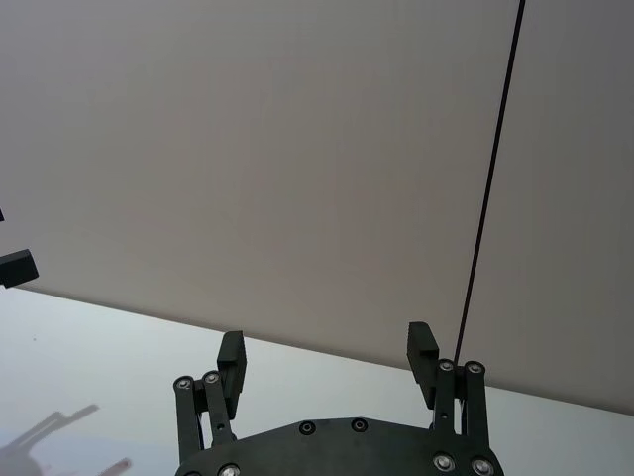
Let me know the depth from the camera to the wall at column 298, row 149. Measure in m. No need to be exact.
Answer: 0.44 m
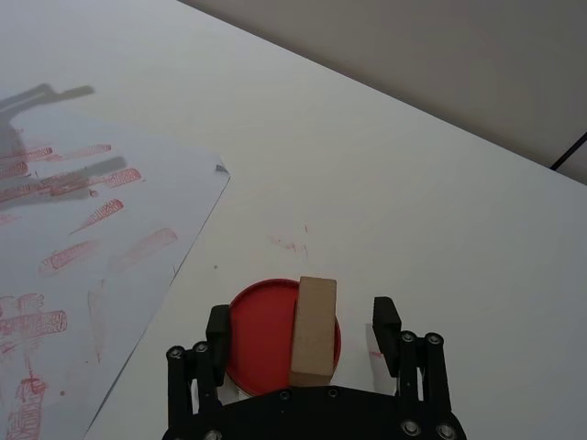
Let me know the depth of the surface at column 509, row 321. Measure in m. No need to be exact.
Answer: 0.23 m
